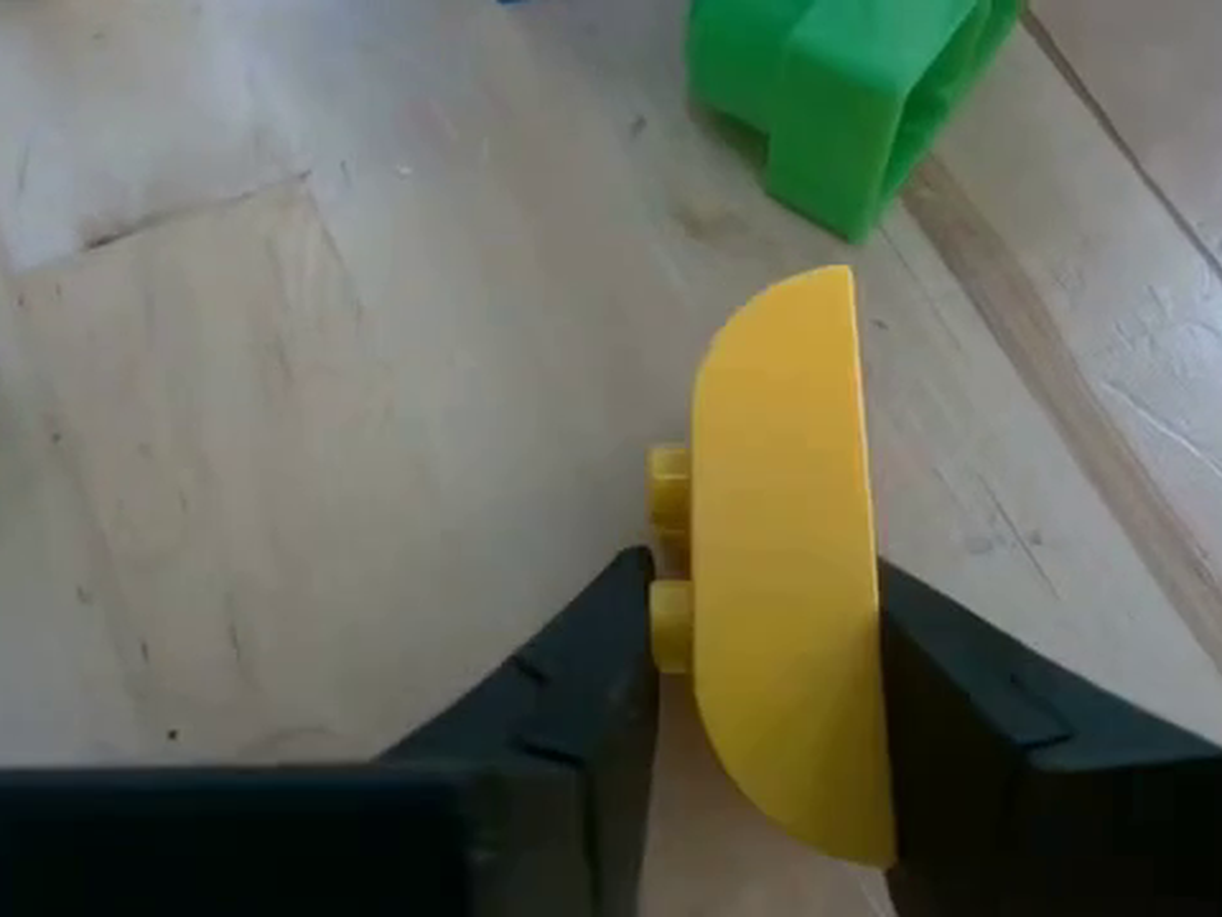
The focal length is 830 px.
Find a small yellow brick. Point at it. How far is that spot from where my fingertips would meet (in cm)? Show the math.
Where the fingertips would meet: pixel (764, 595), depth ≈ 10.9 cm
Small yellow brick: pixel (780, 548), depth ≈ 8.6 cm
Ahead = object depth − fingertip depth = 8.6 − 10.9 = -2.3 cm
Right of the fingertips ≈ -0.1 cm
Down from the fingertips ≈ -0.9 cm
Straight-line distance = √(ahead² + right² + down²) = √((-2.3)² + (-0.1)² + (-0.9)²) = 2.5 cm
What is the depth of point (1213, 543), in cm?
12.7
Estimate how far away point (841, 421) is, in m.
0.090
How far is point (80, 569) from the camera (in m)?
0.110
